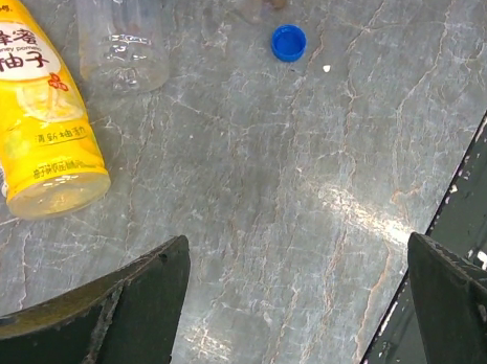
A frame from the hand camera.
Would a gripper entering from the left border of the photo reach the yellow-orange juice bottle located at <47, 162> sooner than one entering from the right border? yes
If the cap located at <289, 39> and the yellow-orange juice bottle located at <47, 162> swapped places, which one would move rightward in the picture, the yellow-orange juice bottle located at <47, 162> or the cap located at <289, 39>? the yellow-orange juice bottle
